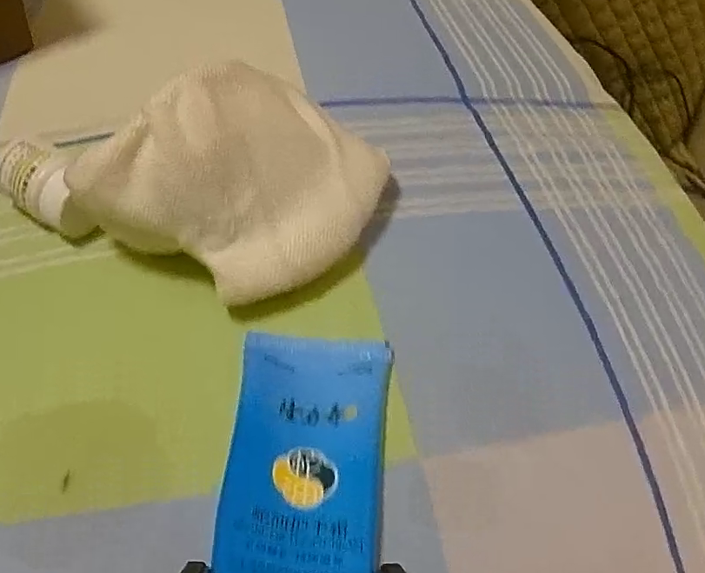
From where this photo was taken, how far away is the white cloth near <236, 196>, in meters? approx. 0.203 m
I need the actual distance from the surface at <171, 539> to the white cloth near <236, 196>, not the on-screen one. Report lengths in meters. approx. 0.106 m
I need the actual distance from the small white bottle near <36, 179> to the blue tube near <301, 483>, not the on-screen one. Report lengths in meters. approx. 0.156 m
